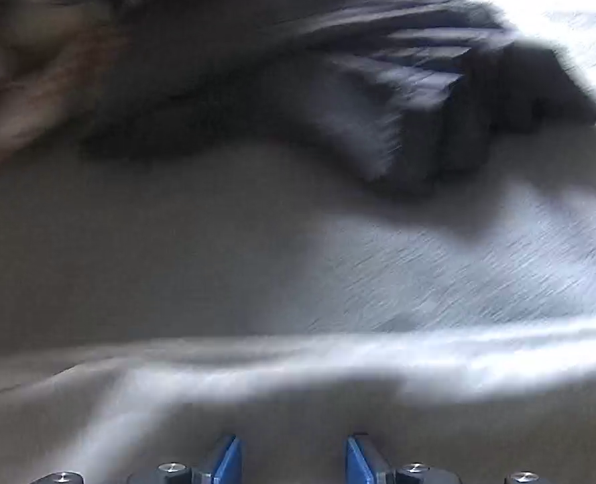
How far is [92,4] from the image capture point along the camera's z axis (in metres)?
0.299

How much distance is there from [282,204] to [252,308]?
6.1 cm

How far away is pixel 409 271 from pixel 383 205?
0.132ft

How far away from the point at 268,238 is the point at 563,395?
0.145 m

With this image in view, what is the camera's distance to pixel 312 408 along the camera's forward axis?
0.475ft

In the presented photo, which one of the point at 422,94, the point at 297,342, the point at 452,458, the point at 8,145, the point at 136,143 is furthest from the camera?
the point at 8,145

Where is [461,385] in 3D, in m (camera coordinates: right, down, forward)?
(0.049, 0.042, 0.141)

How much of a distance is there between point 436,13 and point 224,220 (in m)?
0.183

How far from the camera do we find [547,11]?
35.3cm

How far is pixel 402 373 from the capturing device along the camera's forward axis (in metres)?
0.146

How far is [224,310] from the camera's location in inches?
8.37

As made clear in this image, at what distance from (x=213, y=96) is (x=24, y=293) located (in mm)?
152

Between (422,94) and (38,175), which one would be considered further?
(38,175)

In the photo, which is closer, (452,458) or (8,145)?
(452,458)

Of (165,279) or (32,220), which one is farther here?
(32,220)

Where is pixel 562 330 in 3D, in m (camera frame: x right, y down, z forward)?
(0.100, 0.030, 0.168)

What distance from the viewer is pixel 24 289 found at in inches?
10.12

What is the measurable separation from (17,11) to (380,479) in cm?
37.4

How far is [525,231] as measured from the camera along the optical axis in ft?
0.677

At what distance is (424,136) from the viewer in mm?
217

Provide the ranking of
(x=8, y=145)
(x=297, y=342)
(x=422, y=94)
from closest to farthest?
(x=297, y=342) < (x=422, y=94) < (x=8, y=145)

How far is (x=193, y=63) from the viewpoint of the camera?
0.843 feet

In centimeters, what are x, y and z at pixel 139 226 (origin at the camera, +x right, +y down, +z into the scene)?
(-8.6, -1.0, 26.4)
